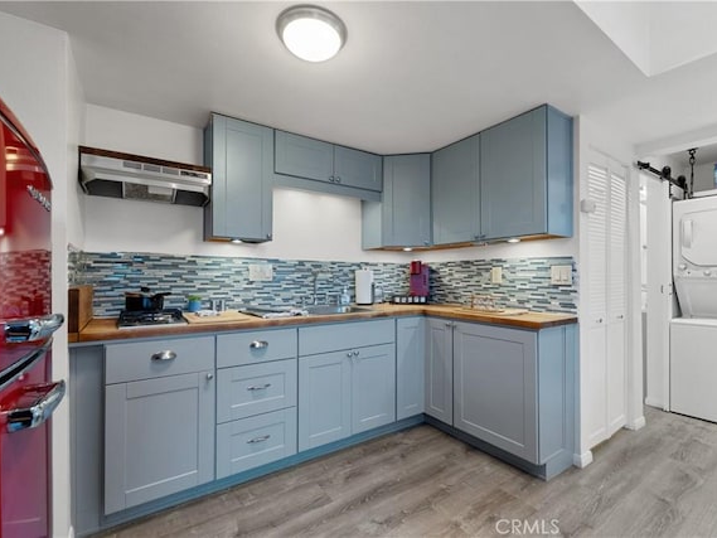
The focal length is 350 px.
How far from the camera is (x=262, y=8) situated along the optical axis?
54.1 inches

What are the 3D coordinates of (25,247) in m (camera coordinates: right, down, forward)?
(-0.84, -0.05, 0.91)

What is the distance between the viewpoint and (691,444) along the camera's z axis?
2404 mm

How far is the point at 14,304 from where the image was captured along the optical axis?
2.71 feet

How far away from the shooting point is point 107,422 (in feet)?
5.33

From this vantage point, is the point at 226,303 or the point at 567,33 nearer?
the point at 567,33

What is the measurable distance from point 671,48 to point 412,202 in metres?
1.78

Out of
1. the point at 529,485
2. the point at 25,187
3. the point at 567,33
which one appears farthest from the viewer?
the point at 529,485

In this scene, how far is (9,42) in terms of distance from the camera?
144 cm

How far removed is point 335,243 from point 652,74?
7.54ft

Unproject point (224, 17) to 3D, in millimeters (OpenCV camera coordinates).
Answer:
(-536, -1015, 1426)

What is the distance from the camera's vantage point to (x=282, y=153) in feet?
8.25

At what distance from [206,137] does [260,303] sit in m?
1.21

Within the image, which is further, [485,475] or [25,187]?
[485,475]

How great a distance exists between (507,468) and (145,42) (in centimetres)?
296

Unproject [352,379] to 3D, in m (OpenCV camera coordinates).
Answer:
(-0.04, 0.74, 2.35)

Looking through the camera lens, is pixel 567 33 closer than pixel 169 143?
Yes

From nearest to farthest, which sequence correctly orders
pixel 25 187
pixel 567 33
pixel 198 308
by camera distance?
pixel 25 187 < pixel 567 33 < pixel 198 308

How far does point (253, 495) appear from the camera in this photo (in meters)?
1.89

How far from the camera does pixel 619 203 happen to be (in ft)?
8.36

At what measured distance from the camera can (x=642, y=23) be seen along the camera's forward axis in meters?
1.70

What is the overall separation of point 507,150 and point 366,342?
1620 millimetres

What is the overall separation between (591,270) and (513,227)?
0.60 m
